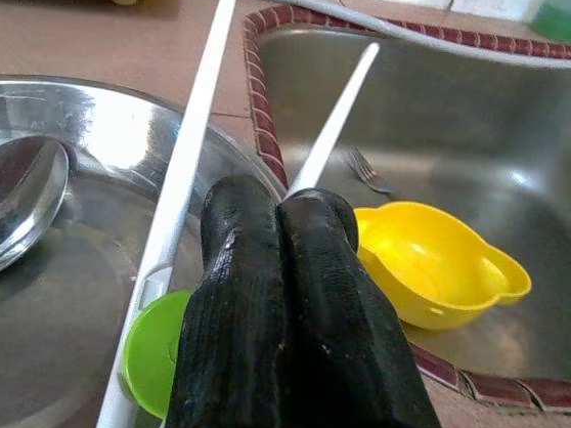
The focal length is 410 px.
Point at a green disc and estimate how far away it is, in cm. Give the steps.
Position in the image: (152, 361)
Opposite edges: (140, 406), (162, 296)
Size in pixels = sqrt((162 - 140)**2 + (406 - 296)**2) = 112 px
True size ~ 2.1 cm
Depth = focal length * true size / size in pixels = 410 * 2.1 / 112 = 7.7 cm
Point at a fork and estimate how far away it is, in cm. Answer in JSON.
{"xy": [365, 169], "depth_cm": 43.8}
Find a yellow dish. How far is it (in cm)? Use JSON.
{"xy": [432, 267], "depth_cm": 33.5}
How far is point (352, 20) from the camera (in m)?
0.362
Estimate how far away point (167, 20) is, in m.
0.288
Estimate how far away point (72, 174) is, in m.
0.175
